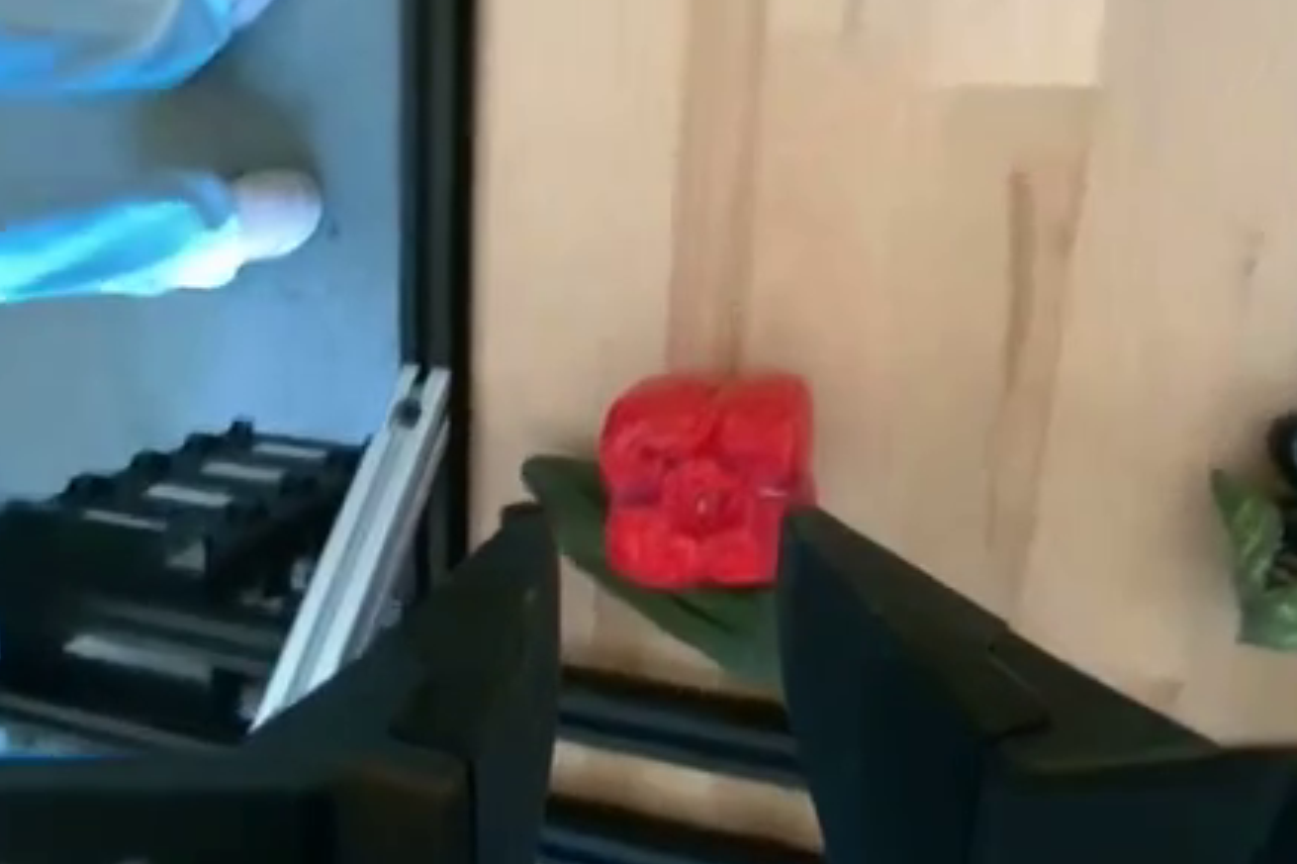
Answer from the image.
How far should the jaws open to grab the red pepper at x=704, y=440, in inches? 2.1 inches.
